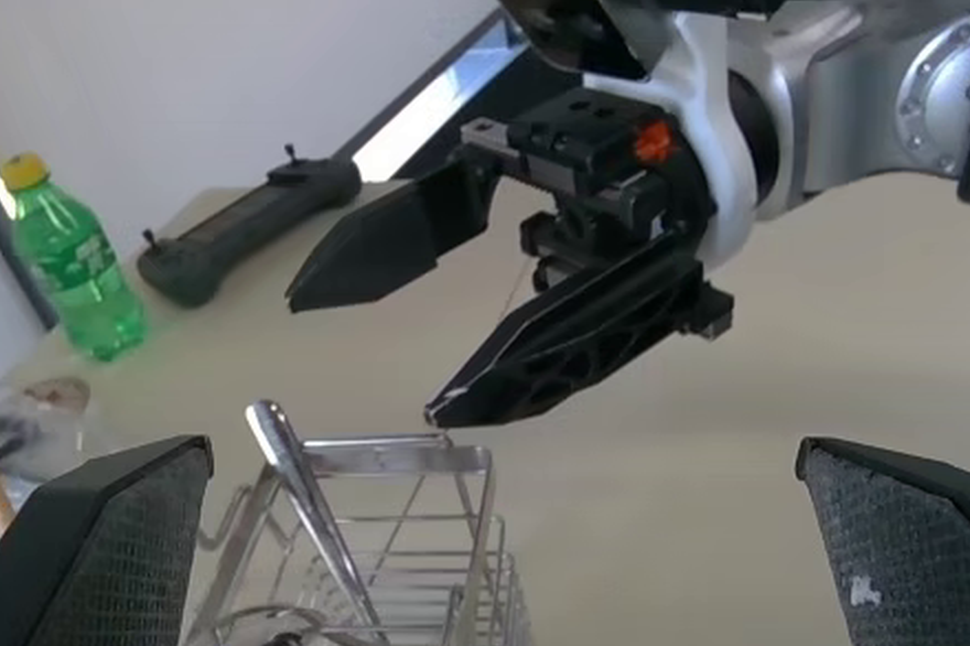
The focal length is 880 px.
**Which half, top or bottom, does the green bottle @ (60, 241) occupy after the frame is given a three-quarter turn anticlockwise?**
top

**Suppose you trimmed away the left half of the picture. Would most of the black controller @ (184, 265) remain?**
no

